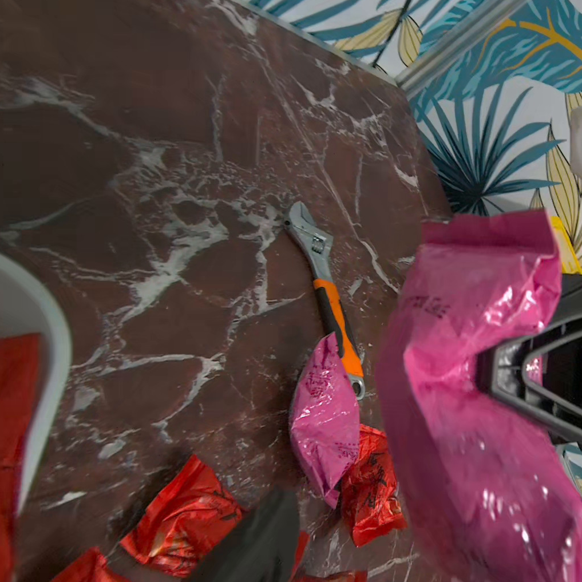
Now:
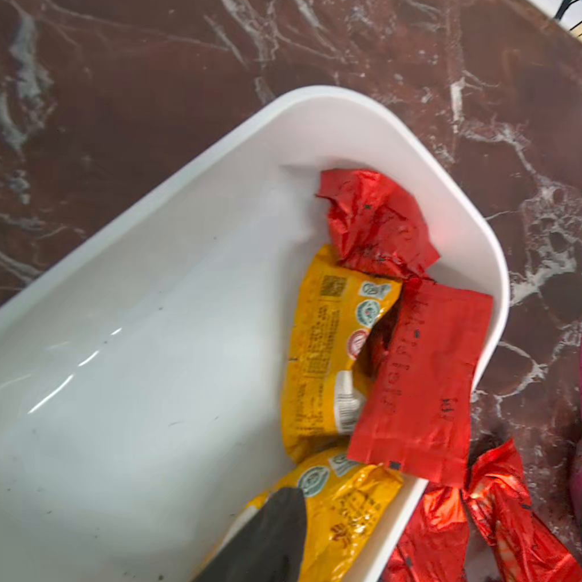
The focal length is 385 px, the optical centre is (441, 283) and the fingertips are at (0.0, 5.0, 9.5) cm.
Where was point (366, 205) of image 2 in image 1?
out of view
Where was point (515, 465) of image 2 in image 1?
[206, 482]
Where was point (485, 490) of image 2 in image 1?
[168, 535]
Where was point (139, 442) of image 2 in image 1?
out of view
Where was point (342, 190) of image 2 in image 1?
out of view
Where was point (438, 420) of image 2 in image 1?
out of view
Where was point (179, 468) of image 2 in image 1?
out of view
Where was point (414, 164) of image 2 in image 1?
out of view
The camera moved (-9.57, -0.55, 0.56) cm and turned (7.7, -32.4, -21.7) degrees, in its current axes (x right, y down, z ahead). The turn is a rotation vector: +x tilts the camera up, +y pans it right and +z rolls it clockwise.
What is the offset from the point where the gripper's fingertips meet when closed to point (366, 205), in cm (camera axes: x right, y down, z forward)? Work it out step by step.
Match in image 1: out of view, so can't triangulate
Depth ≈ 23.0 cm
Right of the camera ≈ -4.5 cm
Down from the camera ≈ -4.4 cm
Offset = (right, down, depth) − fingertips = (-4.5, -4.4, 23.0) − (0.0, 5.0, 9.5) = (-4.5, -9.4, 13.5) cm
Would the fingertips close on that exact spot? no
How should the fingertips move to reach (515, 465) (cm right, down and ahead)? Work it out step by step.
Match in image 1: (206, 482)
Lens distortion: small
With the camera's turn undone = (206, 482) rotated by (-7.7, 32.4, 21.7) degrees = (382, 453)
Shift in x = 382 − 515 = -133 px
Pixels from centre = 382 − 441 = -59 px
Depth = (focal length × move right − pixels from centre × move ahead) ÷ shift = (385 × (-9.57) − (-59) × 0.56) ÷ (-133) = (-3684.45 − (-33.04)) ÷ (-133) = -3651.41 ÷ (-133) = 27.5 cm
Right of the camera ≈ 5.3 cm
Down from the camera ≈ 12.1 cm
Offset = (right, down, depth) − fingertips = (5.3, 12.1, 27.5) − (0.0, 5.0, 9.5) = (5.3, 7.1, 18.0) cm
Would the fingertips close on that exact spot? no
